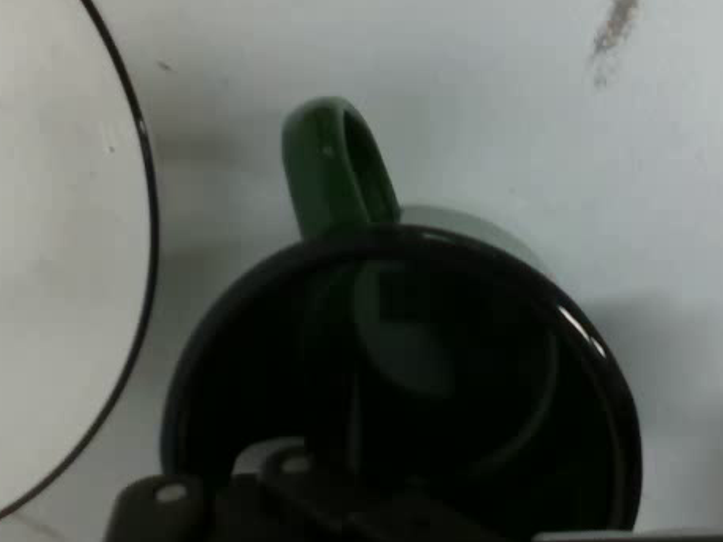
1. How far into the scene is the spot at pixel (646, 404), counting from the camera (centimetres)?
It's about 24.8 cm away.
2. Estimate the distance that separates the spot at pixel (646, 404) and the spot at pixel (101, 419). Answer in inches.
About 5.5 in, straight-line.
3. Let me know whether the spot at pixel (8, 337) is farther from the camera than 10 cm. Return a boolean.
true
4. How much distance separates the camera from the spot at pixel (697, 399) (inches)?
9.7 in.
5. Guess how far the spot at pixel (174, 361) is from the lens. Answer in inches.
10.3 in, roughly.
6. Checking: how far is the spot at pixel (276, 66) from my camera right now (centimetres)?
Somewhere near 24.1 cm.
